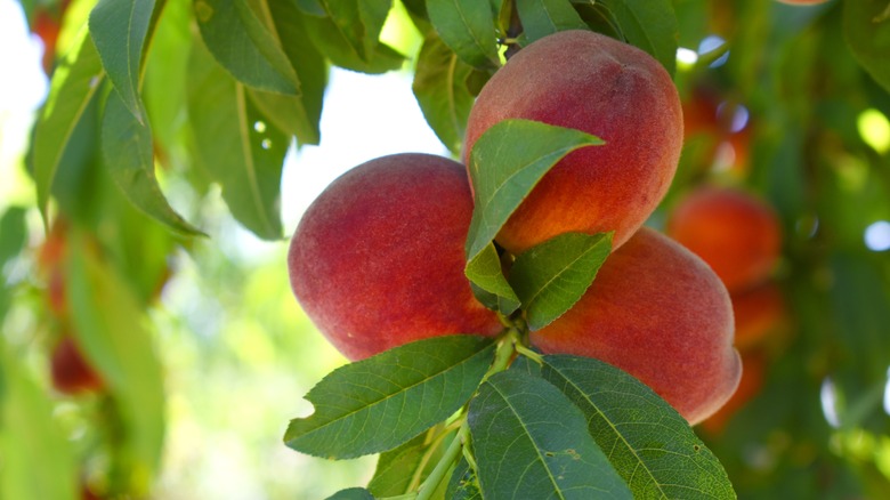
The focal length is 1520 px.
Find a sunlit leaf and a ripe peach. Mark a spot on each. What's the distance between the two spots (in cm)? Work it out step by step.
Sunlit leaf: at (387, 397), depth ≈ 46.9 cm
Ripe peach: at (595, 109), depth ≈ 46.2 cm
Difference in the image plane ≈ 10.9 cm
Depth difference = 46.9 - 46.2 = 0.7 cm
Distance = √(difference in the image plane² + depth difference²) = √(10.9² + 0.7²) = 10.9 cm
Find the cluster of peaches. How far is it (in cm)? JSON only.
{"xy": [603, 188], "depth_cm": 46.0}
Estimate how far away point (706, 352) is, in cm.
49.9
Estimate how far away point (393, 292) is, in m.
0.486
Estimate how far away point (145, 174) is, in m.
0.551
